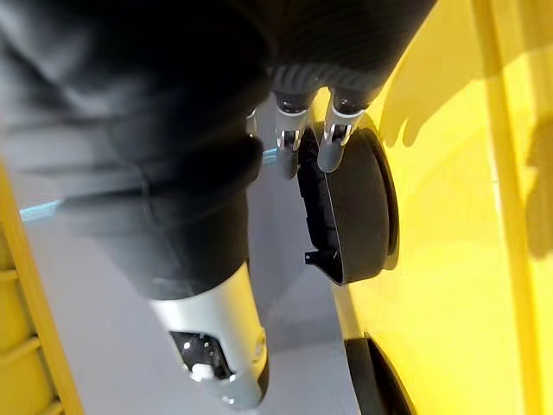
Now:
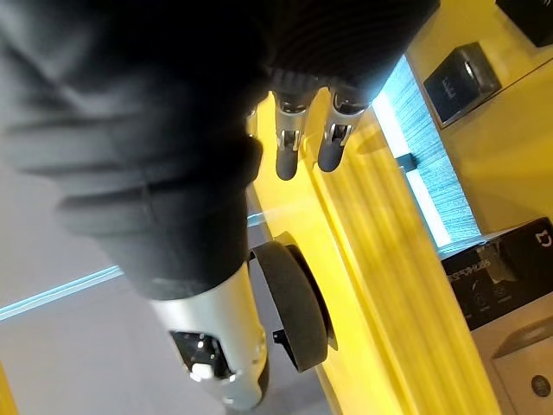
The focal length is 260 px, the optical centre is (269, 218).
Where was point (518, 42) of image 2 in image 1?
out of view
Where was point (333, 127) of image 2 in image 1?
on the gripper
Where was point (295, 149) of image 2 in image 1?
moved
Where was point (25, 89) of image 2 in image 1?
on the gripper
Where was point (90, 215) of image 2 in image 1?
on the gripper
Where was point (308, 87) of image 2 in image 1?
on the gripper
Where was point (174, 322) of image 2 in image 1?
on the gripper
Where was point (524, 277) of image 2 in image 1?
out of view
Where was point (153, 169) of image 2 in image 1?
on the gripper
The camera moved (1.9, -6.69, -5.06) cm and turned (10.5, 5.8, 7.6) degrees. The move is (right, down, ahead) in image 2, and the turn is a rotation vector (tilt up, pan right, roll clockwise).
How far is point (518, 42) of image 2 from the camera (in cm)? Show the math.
Match in image 1: out of view, so can't triangulate
Estimated depth ≈ 36.1 cm
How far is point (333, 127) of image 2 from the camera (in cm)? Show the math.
Match in image 1: it moves with the camera, so can't triangulate
Estimated depth ≈ 13.6 cm
